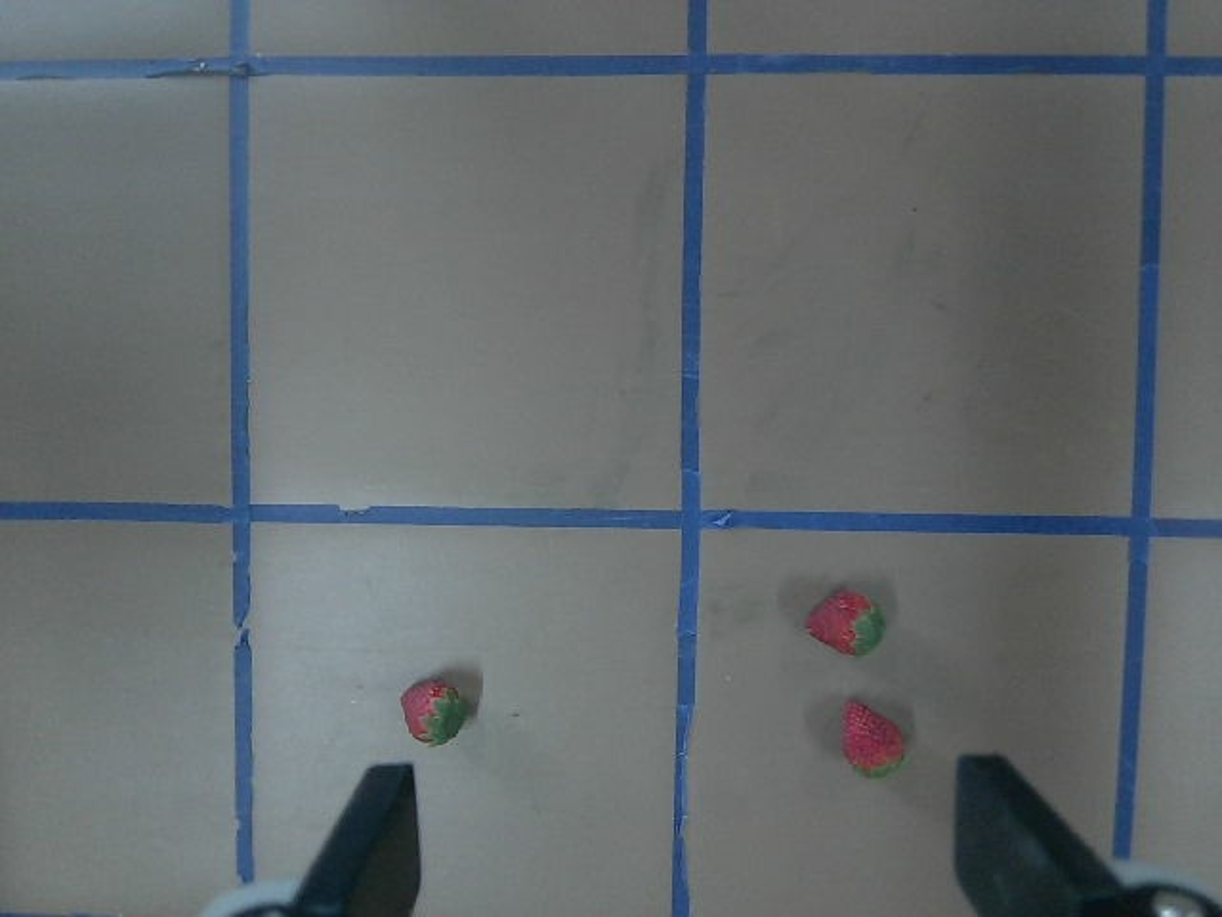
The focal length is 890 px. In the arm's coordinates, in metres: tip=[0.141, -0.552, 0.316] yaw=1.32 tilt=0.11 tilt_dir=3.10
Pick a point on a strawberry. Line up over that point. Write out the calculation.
Strawberry: pixel (846, 621)
Going straight down, the gripper lands at: (658, 571)
Gap right in the picture ≈ 0.095 m
Gap up in the picture ≈ -0.024 m
Picture right, in the arm's axes = (cos(yaw), sin(yaw)) = (cos(1.32), sin(1.32)) = (0.248, 0.969)
Picture up, in the arm's axes = (-sin(yaw), cos(yaw)) = (-0.969, 0.248)
Move = gap right × picture right + gap up × picture up = 0.095 × (0.248, 0.969) + (-0.024) × (-0.969, 0.248) = (0.047, 0.086) m
New position = tip + move = (0.141, -0.552) + (0.047, 0.086) = (0.188, -0.466) m
Length of the move = √(0.047² + 0.086²) = 0.098 m
Lined up before moving (within 0.02 m)? 0.098 ≥ 0.02, so no
